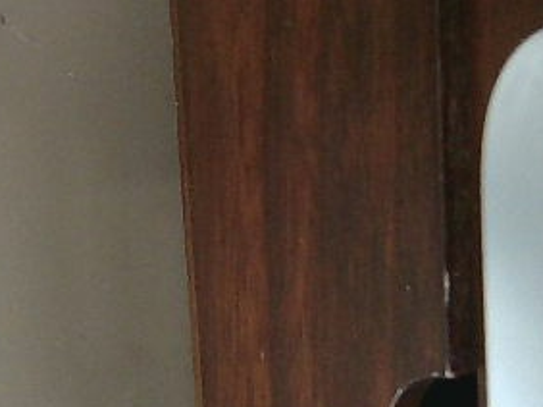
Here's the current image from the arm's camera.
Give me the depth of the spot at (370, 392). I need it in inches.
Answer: 7.7 inches
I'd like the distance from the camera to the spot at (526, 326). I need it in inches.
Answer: 5.1 inches
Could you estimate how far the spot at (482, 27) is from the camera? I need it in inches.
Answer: 6.3 inches
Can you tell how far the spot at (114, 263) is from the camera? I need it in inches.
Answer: 10.0 inches
